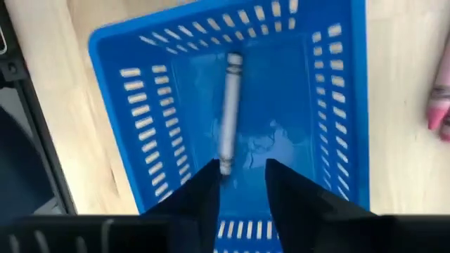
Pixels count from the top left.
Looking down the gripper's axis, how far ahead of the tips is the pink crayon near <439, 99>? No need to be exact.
1 in
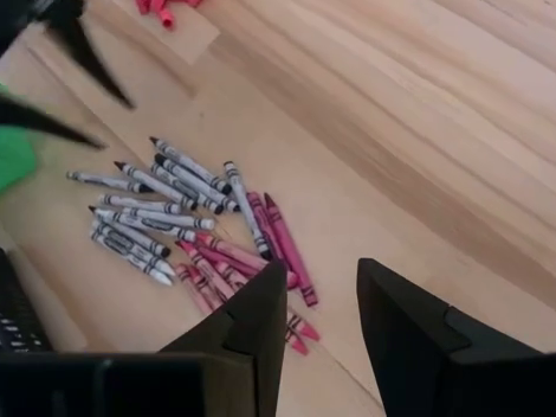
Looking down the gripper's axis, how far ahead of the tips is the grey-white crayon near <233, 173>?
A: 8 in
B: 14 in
A
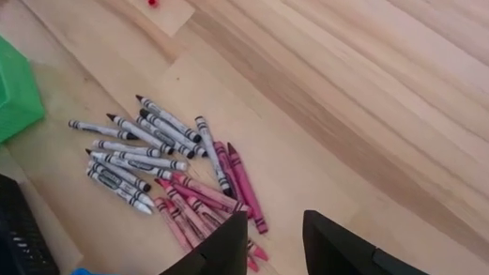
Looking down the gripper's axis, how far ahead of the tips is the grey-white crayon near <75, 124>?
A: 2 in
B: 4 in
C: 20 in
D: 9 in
D
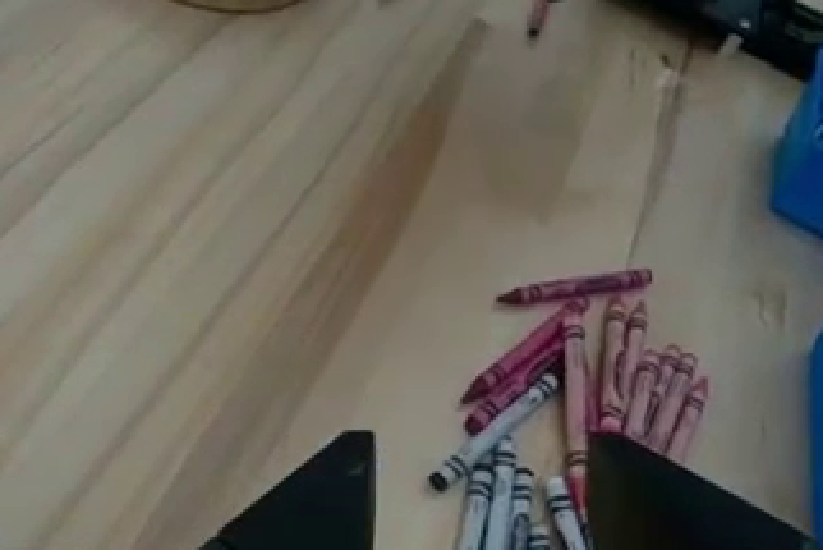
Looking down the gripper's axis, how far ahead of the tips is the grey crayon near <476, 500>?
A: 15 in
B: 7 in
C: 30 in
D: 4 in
B
